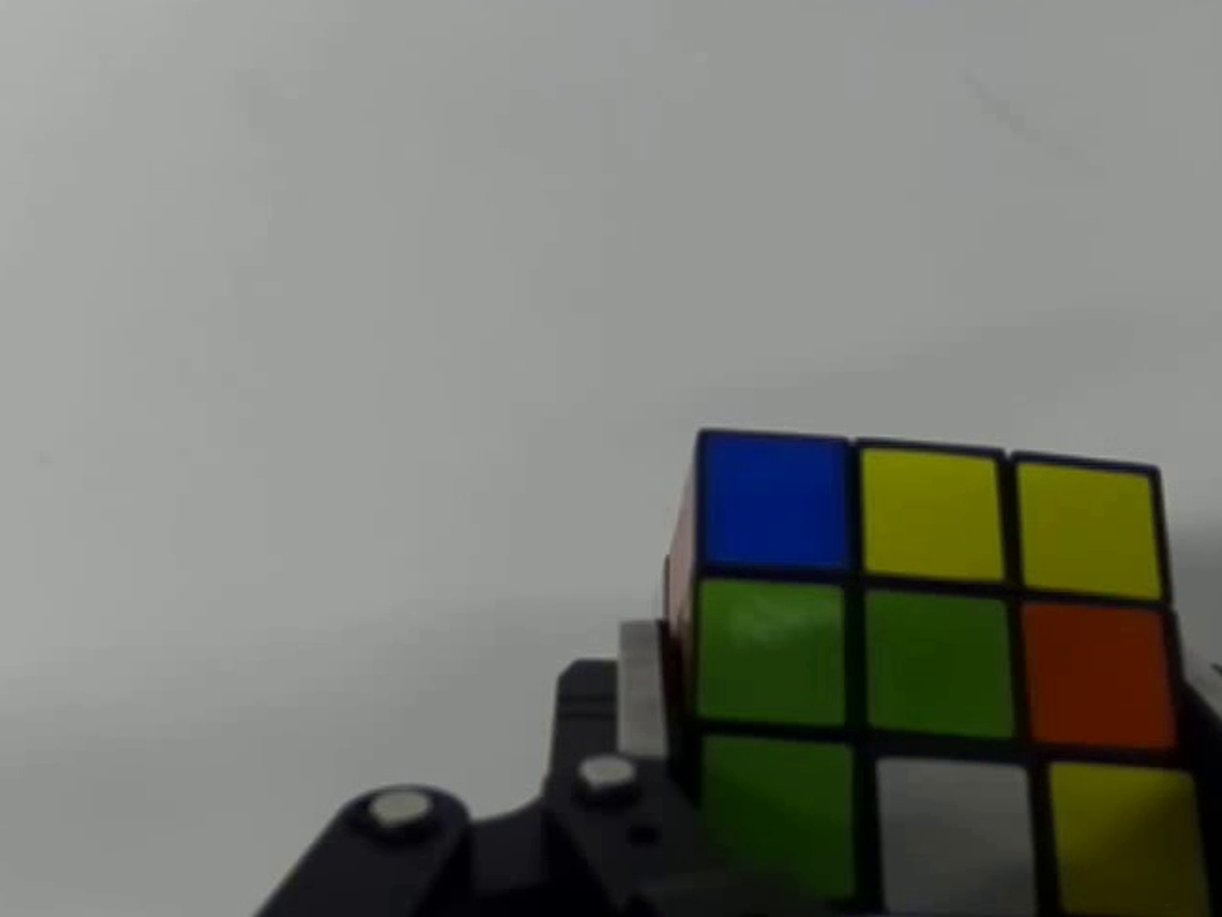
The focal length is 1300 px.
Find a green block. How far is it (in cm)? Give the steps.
Pixel: (940, 638)
Opposite edges: (866, 664), (1010, 664)
Apparent span = 1010 - 866 = 144 px
Physical span ≈ 1.7 cm
Distance = focal length * physical span / apparent span = 1300 * 1.7 / 144 = 15.3 cm
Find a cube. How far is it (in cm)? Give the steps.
Pixel: (1126, 809)
Opposite edges: (1054, 844), (1202, 844)
Apparent span = 1202 - 1054 = 148 px
Physical span ≈ 1.7 cm
Distance = focal length * physical span / apparent span = 1300 * 1.7 / 148 = 14.9 cm
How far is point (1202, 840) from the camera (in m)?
0.143
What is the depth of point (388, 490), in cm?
27.8
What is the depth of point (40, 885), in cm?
34.6
